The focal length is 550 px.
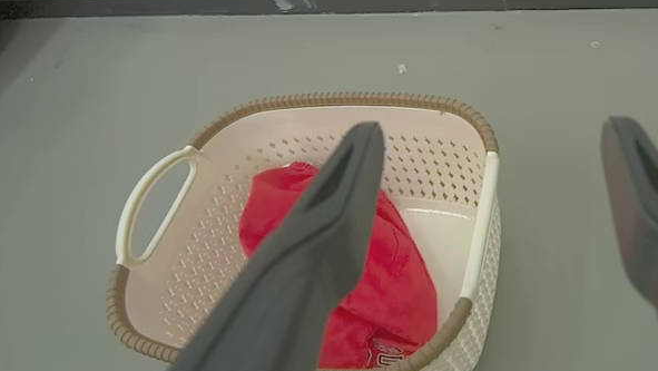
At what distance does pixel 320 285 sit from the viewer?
83 mm

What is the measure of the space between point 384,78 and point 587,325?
387 millimetres

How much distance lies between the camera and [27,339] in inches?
26.57

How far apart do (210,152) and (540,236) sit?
12.32 inches

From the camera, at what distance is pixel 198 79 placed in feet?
2.726

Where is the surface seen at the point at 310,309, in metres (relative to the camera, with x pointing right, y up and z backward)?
(-0.002, -0.016, -0.078)

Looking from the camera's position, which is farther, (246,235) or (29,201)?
(29,201)

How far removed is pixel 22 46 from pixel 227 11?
41.0 cm

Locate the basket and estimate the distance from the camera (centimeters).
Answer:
(194, 254), 52.2 centimeters

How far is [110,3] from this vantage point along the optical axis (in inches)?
39.41

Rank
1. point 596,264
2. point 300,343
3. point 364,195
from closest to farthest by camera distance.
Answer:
1. point 300,343
2. point 364,195
3. point 596,264

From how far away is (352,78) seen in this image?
0.715 metres

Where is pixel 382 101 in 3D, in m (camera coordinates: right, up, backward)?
(0.044, 0.070, -0.458)

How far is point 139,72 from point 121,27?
151 mm

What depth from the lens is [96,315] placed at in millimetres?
657

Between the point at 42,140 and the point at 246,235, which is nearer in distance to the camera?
the point at 246,235

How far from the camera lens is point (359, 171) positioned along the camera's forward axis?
95 mm

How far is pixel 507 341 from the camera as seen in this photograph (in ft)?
1.519
